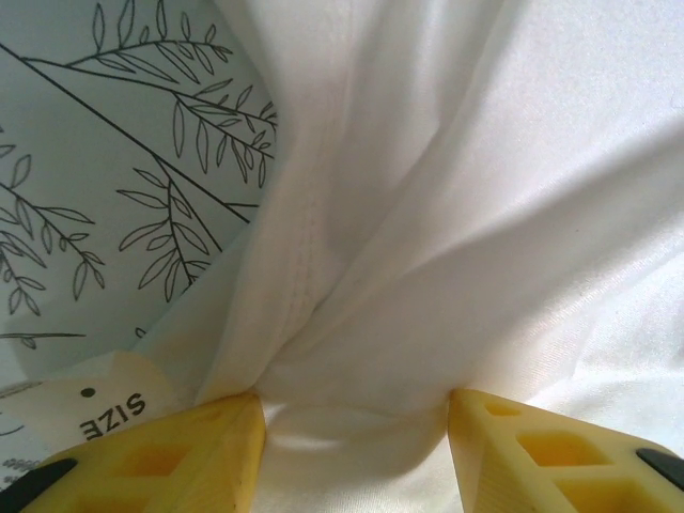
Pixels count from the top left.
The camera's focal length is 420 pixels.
distance camera the point at <523, 45>
Reply in plain English.
The depth is 9.4 cm.
Range to the point at <433, 319>? Reply in plain English.
It's 9.8 cm away.
Let me know the depth of the point at <423, 304>. Reply in plain English.
It's roughly 9.7 cm from the lens.
Let me know the depth of the point at <500, 319>. Reply in plain English.
About 10.1 cm from the camera.
Is it the point at <624, 153> or the point at <47, 270> that's farther from the camera? Reply in plain English.
That's the point at <624, 153>.
From this vantage point, how far off is the point at <549, 193>? Reply in plain English.
The point at <549, 193> sits about 10.2 cm away.
Quick check: how far is the point at <523, 45> from the point at <47, 270>? Reply in plain English.
Roughly 11.0 cm.
how far apart the point at <624, 153> and the point at <433, 319>
Reply in plain English.
Roughly 6.7 cm.
